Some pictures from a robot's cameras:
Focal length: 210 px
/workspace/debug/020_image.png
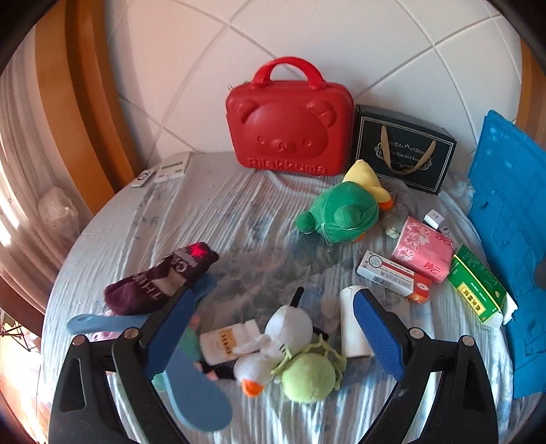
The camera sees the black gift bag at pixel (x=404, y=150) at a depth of 0.411 m.
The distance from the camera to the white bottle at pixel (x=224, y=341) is 0.221 m.
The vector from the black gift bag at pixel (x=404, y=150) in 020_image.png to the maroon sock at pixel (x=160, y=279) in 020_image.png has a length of 0.565 m.
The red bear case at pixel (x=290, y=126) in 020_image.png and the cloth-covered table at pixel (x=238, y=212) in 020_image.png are 0.213 m apart.
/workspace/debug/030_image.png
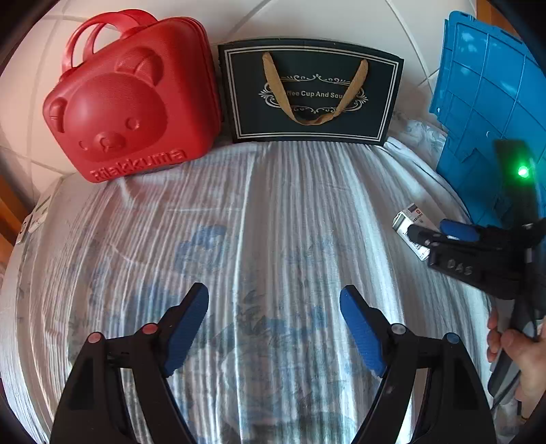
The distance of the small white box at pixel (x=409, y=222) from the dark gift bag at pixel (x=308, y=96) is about 0.220 m.
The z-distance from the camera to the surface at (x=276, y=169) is 0.287 m.
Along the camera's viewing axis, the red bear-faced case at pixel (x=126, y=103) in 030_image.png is 0.169 m out.
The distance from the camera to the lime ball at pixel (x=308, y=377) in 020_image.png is 0.182 m.
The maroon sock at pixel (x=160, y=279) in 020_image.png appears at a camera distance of 0.254 m.
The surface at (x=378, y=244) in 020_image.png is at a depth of 0.358 m.
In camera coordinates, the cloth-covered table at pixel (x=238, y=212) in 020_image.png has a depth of 0.440 m.
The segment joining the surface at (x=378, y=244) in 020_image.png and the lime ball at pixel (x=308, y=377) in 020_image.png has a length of 0.271 m.
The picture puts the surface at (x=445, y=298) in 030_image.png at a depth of 0.169 m.
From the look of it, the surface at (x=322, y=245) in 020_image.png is 0.365 m from the camera.
